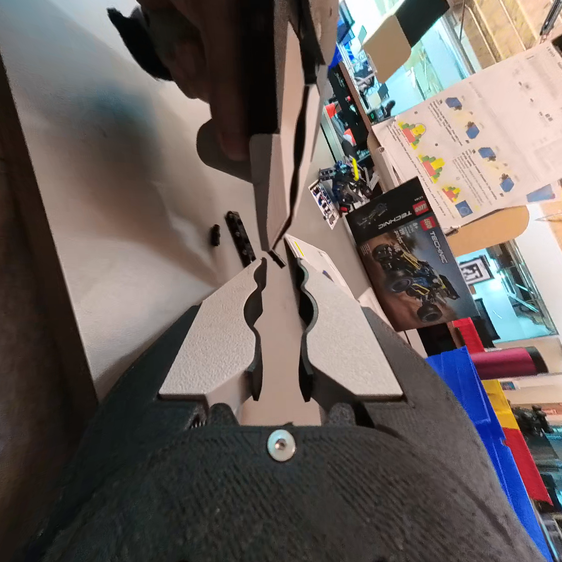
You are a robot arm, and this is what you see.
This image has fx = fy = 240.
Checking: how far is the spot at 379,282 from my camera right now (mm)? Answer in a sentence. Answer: The depth of the spot at 379,282 is 464 mm.
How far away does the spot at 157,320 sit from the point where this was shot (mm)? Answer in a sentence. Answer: The camera sees the spot at 157,320 at a depth of 122 mm.
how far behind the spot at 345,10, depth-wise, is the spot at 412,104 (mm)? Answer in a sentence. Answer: Along the optical axis, the spot at 412,104 lies beyond the spot at 345,10 by 1282 mm.
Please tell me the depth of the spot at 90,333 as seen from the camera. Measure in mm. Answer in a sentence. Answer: The spot at 90,333 appears at a camera distance of 98 mm.
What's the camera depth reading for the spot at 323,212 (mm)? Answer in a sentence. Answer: The spot at 323,212 lies at roughly 393 mm from the camera.
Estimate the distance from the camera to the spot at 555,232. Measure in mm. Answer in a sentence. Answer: The camera is separated from the spot at 555,232 by 4965 mm.
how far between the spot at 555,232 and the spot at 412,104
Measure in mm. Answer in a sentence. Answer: Measured in 3D, the distance from the spot at 555,232 to the spot at 412,104 is 4054 mm.
